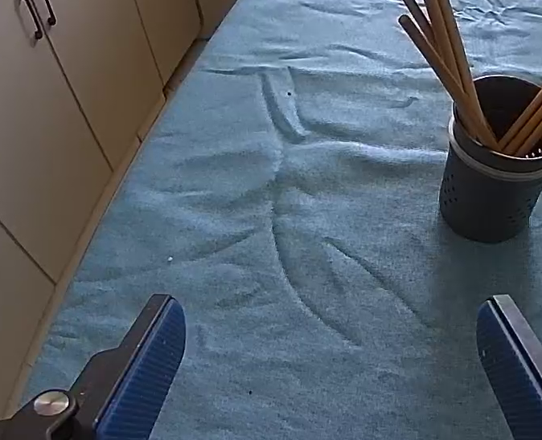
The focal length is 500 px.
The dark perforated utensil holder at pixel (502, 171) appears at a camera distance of 281 mm.
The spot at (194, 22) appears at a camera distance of 1757 mm.
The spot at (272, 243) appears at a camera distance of 377 mm.
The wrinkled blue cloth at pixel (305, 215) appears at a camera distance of 388 mm.
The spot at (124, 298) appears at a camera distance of 364 mm.
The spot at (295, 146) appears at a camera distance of 434 mm.
